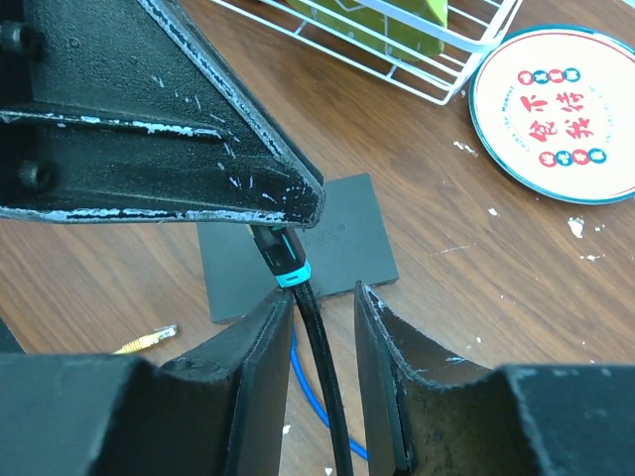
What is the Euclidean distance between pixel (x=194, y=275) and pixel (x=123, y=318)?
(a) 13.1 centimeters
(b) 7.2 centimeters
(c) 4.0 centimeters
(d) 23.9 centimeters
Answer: b
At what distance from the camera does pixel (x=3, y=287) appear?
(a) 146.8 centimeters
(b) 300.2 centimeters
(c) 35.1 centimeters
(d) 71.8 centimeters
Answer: c
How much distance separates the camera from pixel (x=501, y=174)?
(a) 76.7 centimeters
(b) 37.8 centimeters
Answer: b
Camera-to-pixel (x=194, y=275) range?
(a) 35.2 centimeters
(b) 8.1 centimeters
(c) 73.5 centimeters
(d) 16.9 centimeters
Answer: a
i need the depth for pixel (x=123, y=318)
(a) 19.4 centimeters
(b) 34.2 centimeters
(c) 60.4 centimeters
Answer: b
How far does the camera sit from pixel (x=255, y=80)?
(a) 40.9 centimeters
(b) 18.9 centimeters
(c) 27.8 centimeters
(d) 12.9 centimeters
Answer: a
